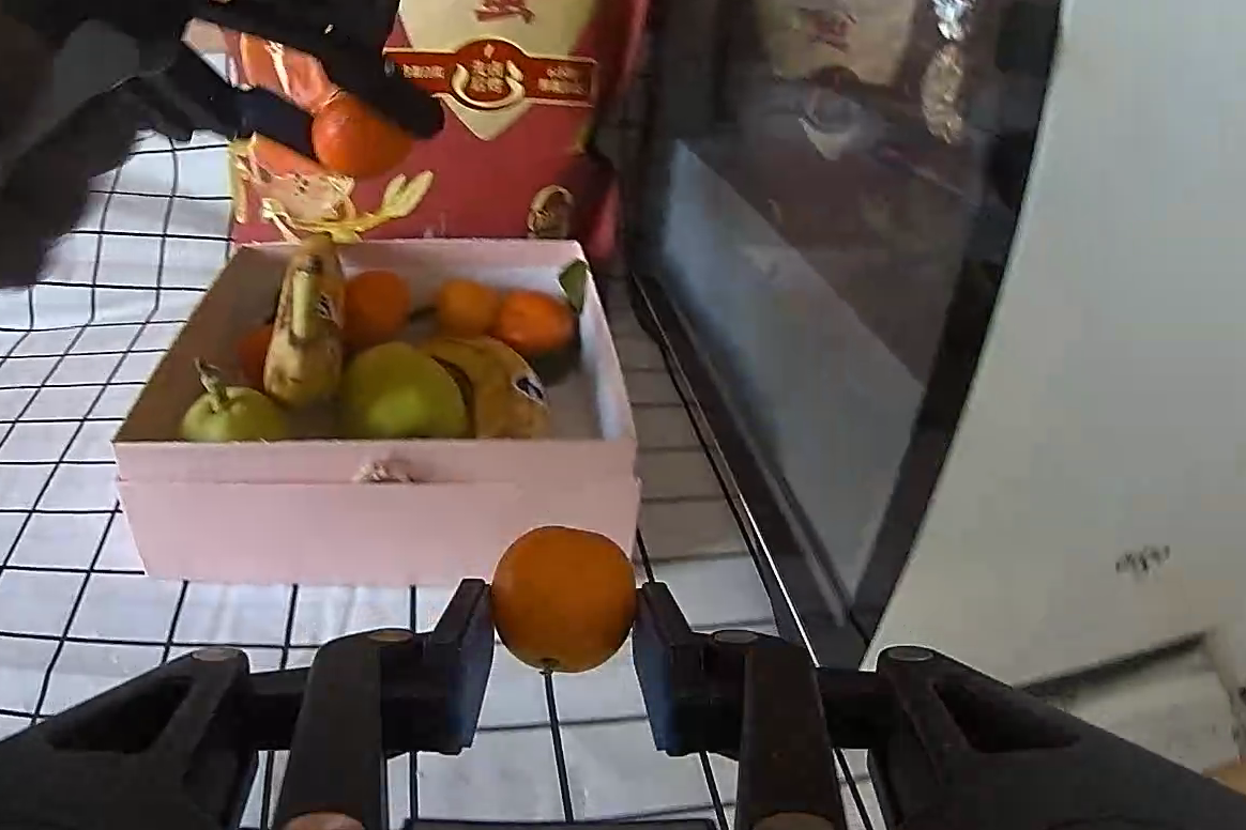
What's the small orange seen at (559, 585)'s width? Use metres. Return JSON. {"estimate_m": 0.022}
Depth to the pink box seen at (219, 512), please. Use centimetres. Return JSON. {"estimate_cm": 27.6}
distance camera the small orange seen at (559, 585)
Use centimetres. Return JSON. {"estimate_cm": 12.0}
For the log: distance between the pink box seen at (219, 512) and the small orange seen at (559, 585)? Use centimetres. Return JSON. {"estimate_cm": 20.1}
